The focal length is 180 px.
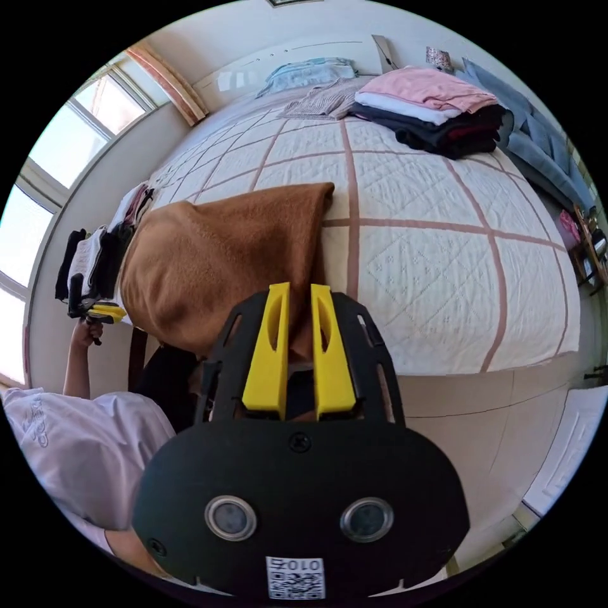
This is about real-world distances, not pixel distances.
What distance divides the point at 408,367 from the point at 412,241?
0.142 meters

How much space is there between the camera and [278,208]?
0.202 meters

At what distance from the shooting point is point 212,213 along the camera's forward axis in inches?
9.33

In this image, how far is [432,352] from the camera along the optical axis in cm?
15.9

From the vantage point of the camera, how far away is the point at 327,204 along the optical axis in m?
0.210

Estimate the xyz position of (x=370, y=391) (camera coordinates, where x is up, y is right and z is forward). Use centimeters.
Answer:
(-3.2, 2.6, 6.2)

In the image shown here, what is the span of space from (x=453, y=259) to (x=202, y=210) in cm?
36.7

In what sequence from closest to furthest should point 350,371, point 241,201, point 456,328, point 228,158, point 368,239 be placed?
point 350,371
point 456,328
point 368,239
point 241,201
point 228,158

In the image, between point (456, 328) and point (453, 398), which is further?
point (453, 398)

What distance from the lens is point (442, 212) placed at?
0.160 m

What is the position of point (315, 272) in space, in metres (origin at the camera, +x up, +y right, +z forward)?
(0.040, 0.012, 0.190)

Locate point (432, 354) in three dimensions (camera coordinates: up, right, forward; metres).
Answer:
(-0.050, 0.140, 0.160)

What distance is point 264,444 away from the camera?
43 mm

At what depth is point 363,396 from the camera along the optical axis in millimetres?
61

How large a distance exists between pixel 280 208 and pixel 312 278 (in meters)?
0.102

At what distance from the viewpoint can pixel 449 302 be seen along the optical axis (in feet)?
0.473

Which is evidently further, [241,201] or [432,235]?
[241,201]

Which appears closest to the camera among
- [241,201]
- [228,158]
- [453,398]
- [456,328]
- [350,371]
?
[350,371]

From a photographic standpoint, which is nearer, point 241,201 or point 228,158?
point 241,201

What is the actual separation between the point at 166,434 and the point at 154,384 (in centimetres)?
19.5

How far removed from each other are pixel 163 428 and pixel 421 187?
61.7 cm

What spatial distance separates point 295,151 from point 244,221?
0.737 ft

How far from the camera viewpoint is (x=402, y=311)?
16.2 centimetres
